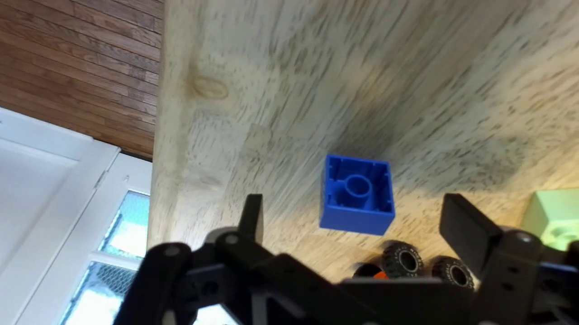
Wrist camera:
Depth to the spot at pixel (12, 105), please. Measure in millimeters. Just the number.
1574
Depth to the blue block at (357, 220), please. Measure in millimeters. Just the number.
149
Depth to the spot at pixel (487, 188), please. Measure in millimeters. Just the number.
174
